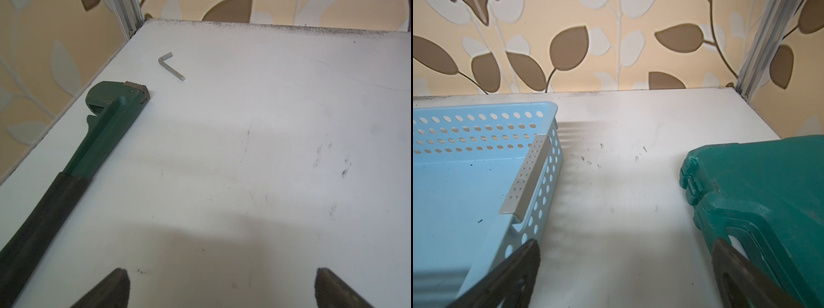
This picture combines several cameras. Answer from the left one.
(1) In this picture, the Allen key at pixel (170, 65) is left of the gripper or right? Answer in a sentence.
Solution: From the hand's current position, the Allen key at pixel (170, 65) is to the left.
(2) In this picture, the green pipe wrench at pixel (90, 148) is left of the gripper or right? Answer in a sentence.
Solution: From the hand's current position, the green pipe wrench at pixel (90, 148) is to the left.
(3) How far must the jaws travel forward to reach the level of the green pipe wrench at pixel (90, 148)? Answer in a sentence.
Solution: In the pointing direction, the distance still to close between the jaws and the green pipe wrench at pixel (90, 148) is 106 millimeters.
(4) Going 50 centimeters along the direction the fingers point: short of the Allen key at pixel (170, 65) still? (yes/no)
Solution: No.
